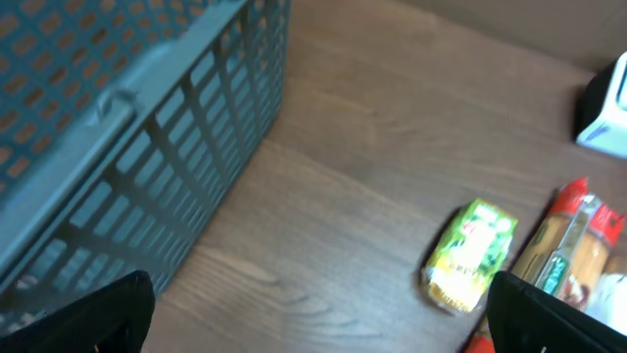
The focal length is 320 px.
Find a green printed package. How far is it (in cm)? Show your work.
Location: (466, 259)
Opposite edges: (439, 305), (497, 208)
Size in pixels = √((497 − 439)² + (305 − 208)²) = 113 px
Physical size ≈ 13.7 cm
Depth = focal length × physical size / size in pixels = 320 × 13.7 / 113 = 38.8 cm
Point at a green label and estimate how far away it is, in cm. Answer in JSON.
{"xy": [560, 265], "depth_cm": 35.7}
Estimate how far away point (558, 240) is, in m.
0.372
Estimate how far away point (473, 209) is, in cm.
39.1
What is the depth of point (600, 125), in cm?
43.7
